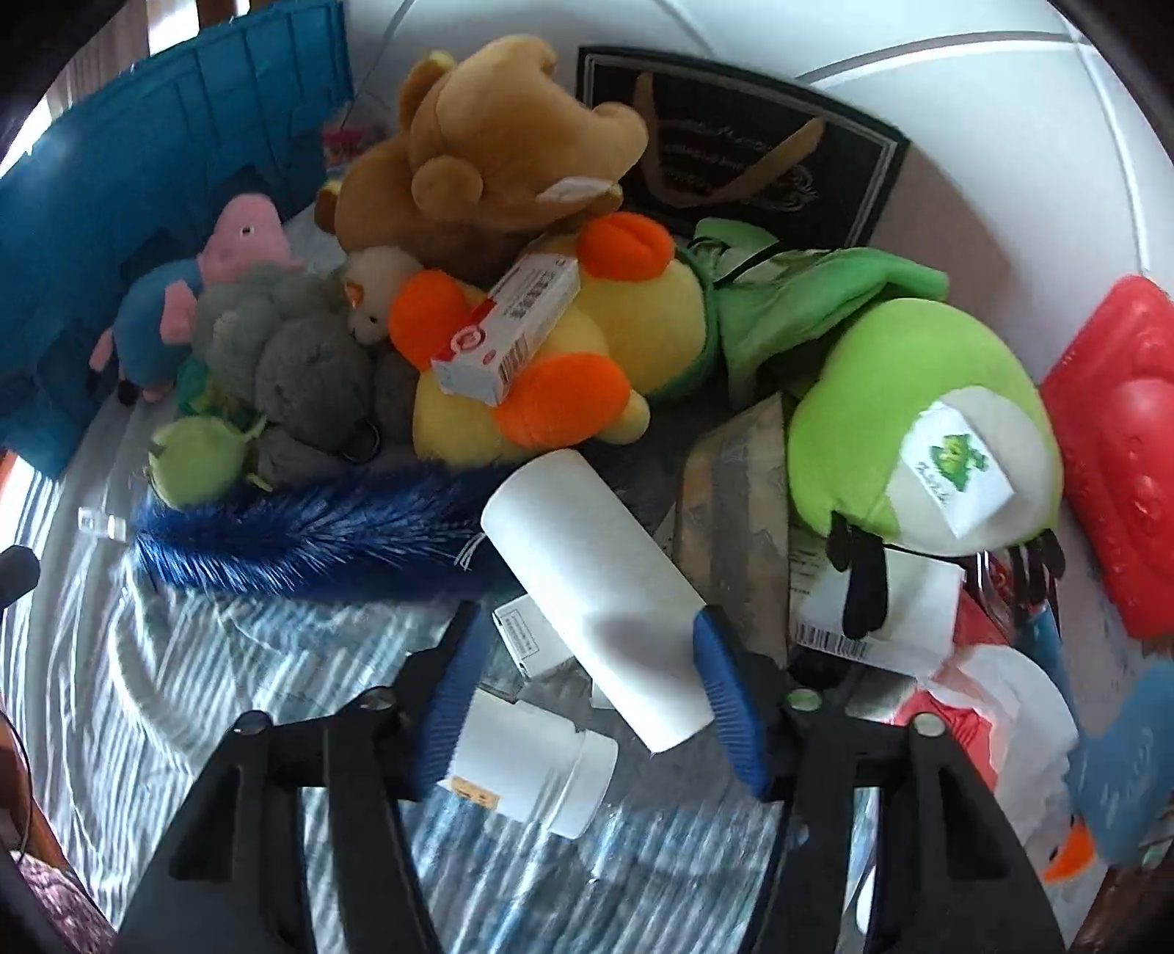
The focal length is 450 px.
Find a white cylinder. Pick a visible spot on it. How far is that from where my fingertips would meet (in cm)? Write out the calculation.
Where the fingertips would meet: pixel (590, 621), depth ≈ 12.9 cm
White cylinder: pixel (617, 601), depth ≈ 13.4 cm
Forward = object depth - fingertip depth = 13.4 - 12.9 = 0.5 cm
Right of the fingertips ≈ 0.8 cm
Down from the fingertips ≈ -0.5 cm
Distance = √(forward² + right² + down²) = √(0.5² + 0.8² + (-0.5)²) = 1.1 cm
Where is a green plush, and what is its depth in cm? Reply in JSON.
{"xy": [776, 299], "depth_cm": 19.0}
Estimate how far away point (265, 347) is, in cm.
18.4
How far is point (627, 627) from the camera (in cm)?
13.2
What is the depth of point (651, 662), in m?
0.13
